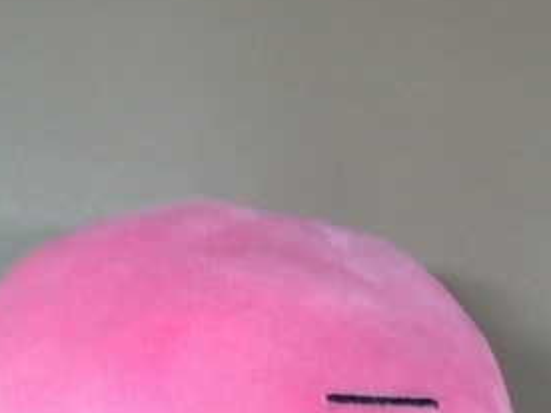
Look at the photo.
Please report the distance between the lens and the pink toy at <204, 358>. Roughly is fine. 9 in.
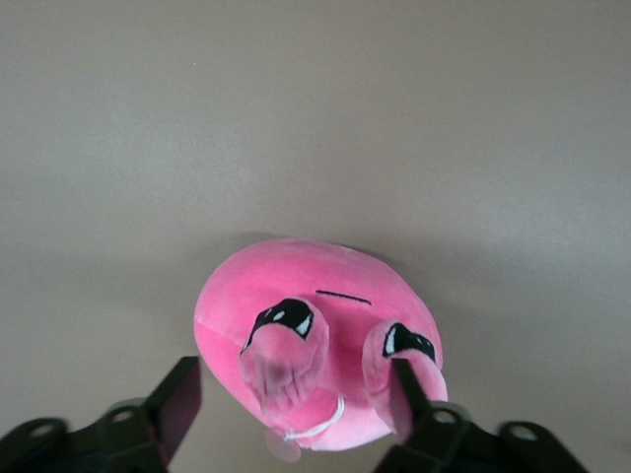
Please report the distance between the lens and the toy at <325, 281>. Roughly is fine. 9 in.
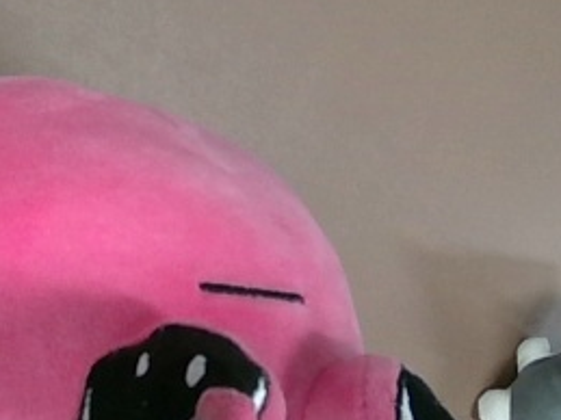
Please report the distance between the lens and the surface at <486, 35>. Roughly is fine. 30 in.
